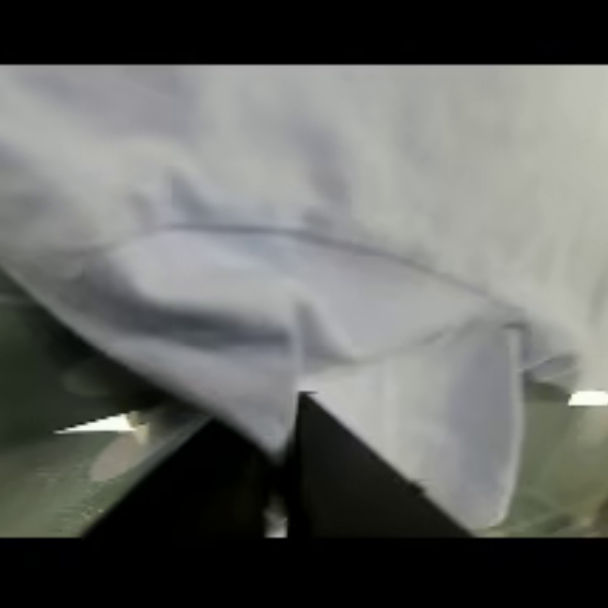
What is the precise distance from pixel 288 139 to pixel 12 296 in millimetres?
74

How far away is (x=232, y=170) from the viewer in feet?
0.511

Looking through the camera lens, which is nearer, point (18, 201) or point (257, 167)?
point (18, 201)

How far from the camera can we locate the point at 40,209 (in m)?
0.125

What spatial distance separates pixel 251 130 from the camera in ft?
0.513

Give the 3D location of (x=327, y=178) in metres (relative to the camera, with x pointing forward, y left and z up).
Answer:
(0.176, -0.006, 0.033)

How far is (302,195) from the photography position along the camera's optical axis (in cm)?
17.2

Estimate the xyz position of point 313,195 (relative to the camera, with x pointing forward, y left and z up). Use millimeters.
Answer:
(175, -3, 28)

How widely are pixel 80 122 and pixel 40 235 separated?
23 millimetres

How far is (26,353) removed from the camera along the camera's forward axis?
134 millimetres

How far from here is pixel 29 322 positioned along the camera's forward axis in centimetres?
13.1

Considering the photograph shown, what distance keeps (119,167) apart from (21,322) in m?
0.036

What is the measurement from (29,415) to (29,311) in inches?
0.97

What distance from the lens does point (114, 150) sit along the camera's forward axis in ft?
0.440

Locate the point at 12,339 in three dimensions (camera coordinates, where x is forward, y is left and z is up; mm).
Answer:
(131, 57, -7)

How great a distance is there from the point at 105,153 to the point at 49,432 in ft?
0.201

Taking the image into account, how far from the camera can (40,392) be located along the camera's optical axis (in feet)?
0.459

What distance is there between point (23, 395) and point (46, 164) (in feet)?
0.158

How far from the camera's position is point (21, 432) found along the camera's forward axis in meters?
0.141
